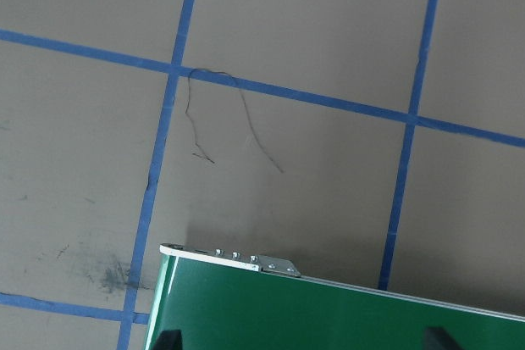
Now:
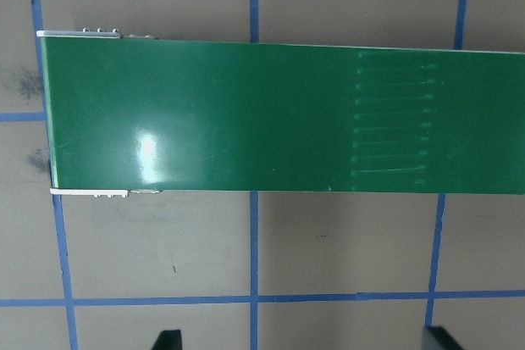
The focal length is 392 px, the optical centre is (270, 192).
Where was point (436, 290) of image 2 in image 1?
out of view
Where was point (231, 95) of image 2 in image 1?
out of view
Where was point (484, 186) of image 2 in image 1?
out of view
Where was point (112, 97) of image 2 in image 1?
[233, 336]
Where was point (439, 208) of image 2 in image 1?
out of view
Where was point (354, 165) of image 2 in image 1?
out of view
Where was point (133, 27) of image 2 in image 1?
[255, 232]
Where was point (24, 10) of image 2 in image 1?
[136, 194]
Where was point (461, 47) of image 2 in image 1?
out of view
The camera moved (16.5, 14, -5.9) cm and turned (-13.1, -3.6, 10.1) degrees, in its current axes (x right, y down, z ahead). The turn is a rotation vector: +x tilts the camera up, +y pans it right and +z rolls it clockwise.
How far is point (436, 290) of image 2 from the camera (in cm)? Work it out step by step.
In image 1: out of view, so can't triangulate
Depth ≈ 53.3 cm
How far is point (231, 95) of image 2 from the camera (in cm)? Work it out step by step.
In image 1: out of view, so can't triangulate
Depth ≈ 40.1 cm
